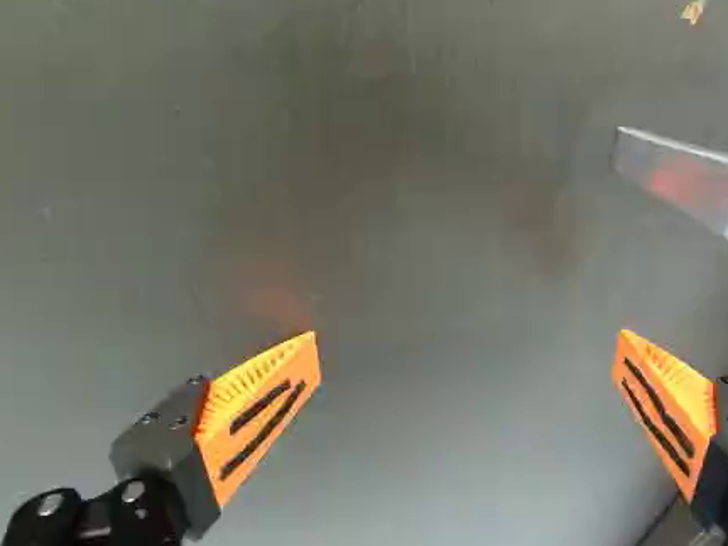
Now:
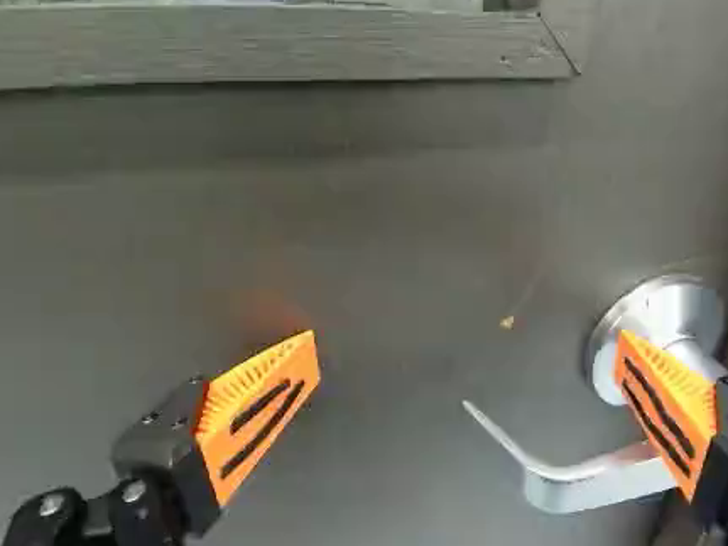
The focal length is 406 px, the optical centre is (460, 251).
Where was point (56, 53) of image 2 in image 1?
out of view
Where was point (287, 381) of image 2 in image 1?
on the gripper
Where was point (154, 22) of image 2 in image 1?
out of view
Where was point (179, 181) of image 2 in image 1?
out of view
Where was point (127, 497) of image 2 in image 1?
on the gripper
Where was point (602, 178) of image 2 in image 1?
out of view
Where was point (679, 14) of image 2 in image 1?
out of view
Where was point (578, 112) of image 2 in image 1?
out of view
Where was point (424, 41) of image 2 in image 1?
out of view
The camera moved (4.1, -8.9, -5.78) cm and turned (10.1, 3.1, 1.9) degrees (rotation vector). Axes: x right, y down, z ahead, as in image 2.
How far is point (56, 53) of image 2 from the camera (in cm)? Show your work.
Same point in image 1: out of view, so can't triangulate
Depth by eye ~ 10.3 cm
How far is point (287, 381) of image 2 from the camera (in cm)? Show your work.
Same point in image 1: it moves with the camera, so can't triangulate
Depth by eye ~ 16.1 cm
